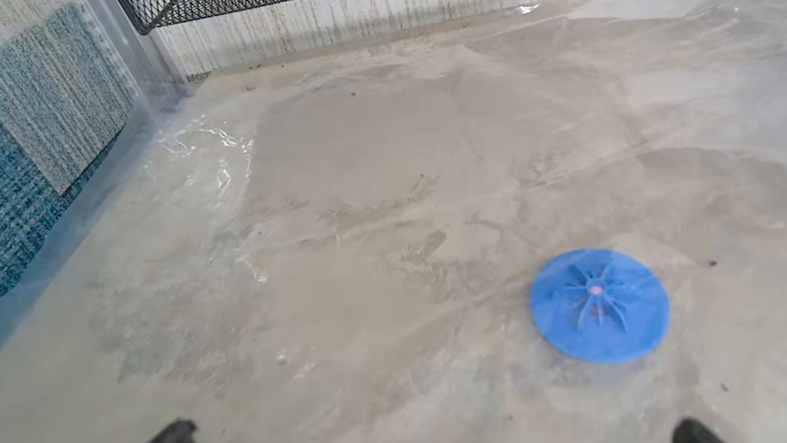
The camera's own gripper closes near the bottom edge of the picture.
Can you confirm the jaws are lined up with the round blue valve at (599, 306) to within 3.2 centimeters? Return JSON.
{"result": false}

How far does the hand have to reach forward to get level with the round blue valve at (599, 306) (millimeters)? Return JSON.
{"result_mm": 83}

